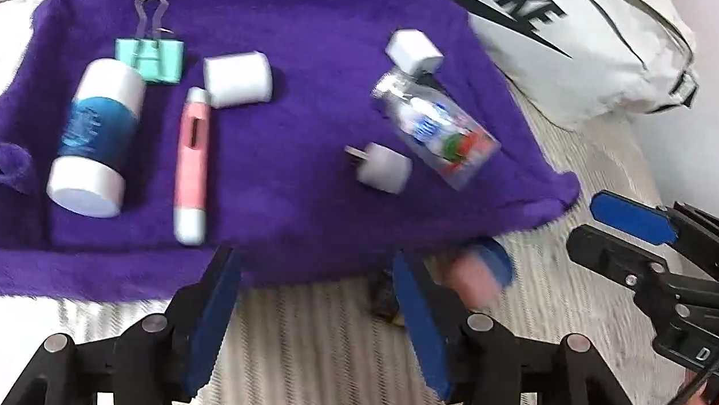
Pushing it toward the image centre, which direction does the white cylinder @ x=234, y=78 go: left or right?
Right
Relative to the white cylinder @ x=234, y=78, is steering to the left a move toward or away from it?
Toward
